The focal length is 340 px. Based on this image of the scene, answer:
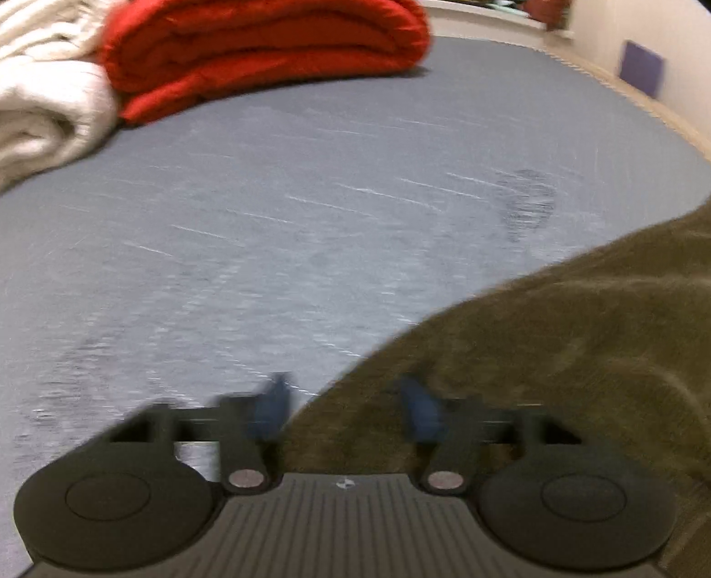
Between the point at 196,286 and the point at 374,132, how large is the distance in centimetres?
27.3

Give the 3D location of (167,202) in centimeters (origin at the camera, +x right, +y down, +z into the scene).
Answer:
(-18.8, -8.9, 29.7)

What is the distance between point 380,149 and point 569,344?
10.88 inches

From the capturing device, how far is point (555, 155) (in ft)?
1.178

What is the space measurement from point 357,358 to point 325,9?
533 millimetres

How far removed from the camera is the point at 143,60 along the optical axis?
377mm

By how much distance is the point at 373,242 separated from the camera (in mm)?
251

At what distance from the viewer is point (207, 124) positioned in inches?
16.62

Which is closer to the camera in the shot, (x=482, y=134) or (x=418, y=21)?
(x=482, y=134)

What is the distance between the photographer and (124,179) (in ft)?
1.111

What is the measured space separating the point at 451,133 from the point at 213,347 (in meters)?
0.360

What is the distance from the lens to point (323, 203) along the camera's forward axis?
0.283 meters

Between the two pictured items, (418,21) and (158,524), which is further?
(418,21)

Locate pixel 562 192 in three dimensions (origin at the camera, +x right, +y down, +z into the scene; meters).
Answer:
(0.222, -0.105, 0.305)

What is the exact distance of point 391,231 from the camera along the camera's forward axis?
25.9 cm

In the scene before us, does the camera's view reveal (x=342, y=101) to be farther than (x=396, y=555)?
Yes

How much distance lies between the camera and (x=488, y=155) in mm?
343

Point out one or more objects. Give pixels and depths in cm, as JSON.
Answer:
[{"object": "pants", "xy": [562, 358], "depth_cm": 14.7}]
